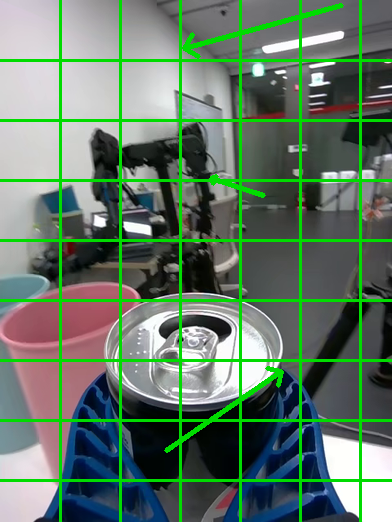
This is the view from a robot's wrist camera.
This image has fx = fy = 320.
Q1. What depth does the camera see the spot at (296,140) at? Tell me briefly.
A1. Approximately 6.13 metres.

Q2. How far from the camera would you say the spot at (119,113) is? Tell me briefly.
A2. Somewhere near 2.73 metres.

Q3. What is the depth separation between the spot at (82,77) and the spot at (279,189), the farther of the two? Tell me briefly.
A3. Around 4.28 metres, I think.

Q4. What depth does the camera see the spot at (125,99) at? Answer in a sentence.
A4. I'd estimate 2.81 metres.

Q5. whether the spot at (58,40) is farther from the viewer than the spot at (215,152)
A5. No.

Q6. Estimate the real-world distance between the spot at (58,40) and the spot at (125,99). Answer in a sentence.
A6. They're about 0.80 metres apart.

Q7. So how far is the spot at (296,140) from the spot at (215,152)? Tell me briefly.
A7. 2.56 metres or so.

